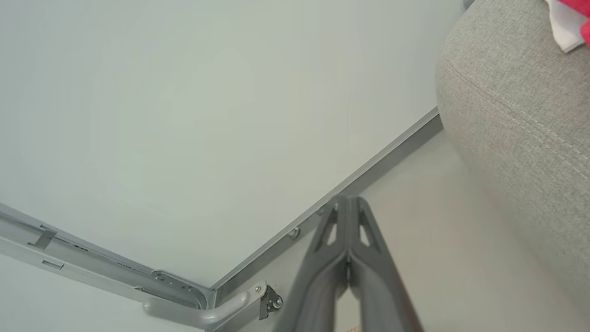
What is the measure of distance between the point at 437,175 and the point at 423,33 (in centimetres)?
28.4

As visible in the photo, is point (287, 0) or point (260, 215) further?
point (260, 215)

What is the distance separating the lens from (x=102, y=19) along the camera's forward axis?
0.53 m

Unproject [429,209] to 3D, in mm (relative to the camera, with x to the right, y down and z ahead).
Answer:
(272, 88, 604)

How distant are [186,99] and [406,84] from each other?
16.79 inches

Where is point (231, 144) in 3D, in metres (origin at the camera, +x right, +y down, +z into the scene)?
(-0.128, -0.043, 0.670)

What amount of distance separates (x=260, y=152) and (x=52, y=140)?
0.38m

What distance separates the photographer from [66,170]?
67.2cm

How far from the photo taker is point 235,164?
2.287ft

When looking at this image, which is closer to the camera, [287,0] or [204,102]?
[287,0]

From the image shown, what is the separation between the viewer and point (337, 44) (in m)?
0.57

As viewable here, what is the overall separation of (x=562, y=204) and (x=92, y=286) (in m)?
0.81

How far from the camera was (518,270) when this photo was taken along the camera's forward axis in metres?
0.42

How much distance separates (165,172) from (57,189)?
219mm

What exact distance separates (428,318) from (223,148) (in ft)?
1.64

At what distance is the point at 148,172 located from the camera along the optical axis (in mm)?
692

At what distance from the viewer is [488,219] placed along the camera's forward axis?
0.50 m

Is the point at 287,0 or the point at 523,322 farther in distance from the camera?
the point at 287,0

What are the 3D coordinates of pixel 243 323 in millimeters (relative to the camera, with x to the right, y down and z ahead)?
(-136, 418, 835)

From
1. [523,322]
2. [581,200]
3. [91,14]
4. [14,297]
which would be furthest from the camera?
[14,297]

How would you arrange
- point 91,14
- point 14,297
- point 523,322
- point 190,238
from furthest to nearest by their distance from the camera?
point 190,238 → point 14,297 → point 91,14 → point 523,322

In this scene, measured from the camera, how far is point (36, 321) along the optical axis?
58.4cm

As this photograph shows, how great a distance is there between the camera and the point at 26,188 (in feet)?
2.25
